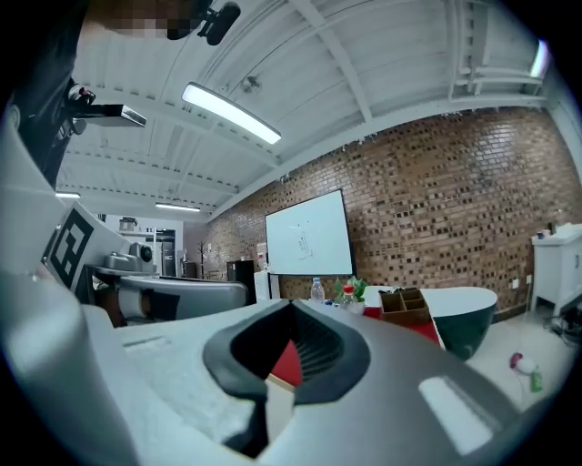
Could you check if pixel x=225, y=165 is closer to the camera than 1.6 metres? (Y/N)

N

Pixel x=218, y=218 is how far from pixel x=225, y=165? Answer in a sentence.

The distance separating pixel x=225, y=165 and pixel x=218, y=218 is roughly 2.00 metres.

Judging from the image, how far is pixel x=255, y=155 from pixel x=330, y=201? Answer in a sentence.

Taking depth into account, pixel x=255, y=155 and pixel x=330, y=201 are 1.58 metres apart.

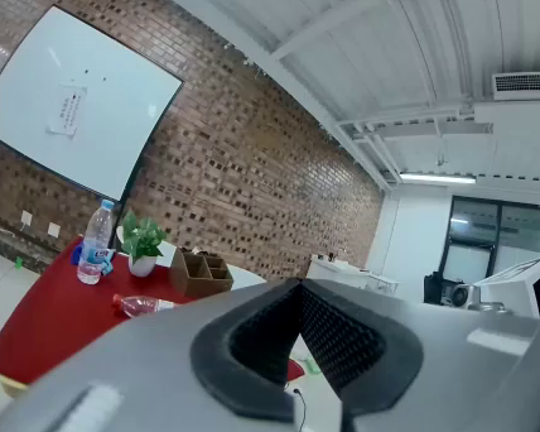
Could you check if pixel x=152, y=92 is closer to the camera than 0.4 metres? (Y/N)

N

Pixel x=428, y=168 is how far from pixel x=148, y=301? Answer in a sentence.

The distance separating pixel x=148, y=301 and pixel x=428, y=168 is roughly 4.25 metres.

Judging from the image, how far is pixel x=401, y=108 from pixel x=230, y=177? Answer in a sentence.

Taking depth into account, pixel x=401, y=108 and pixel x=230, y=177 are 2.22 metres apart.

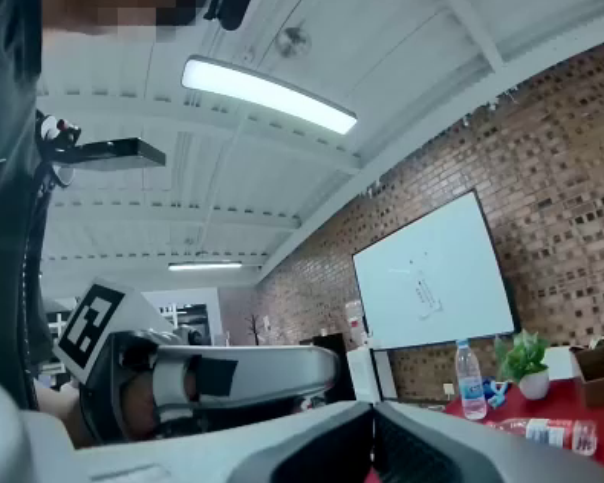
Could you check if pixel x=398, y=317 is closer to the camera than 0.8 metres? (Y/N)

N

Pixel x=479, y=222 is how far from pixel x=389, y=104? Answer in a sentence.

The distance separating pixel x=389, y=104 and pixel x=479, y=222 is roughly 1.50 metres.

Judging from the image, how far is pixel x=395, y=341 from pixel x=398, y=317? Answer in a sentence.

Taking depth into account, pixel x=395, y=341 and pixel x=398, y=317 are 0.21 metres apart.

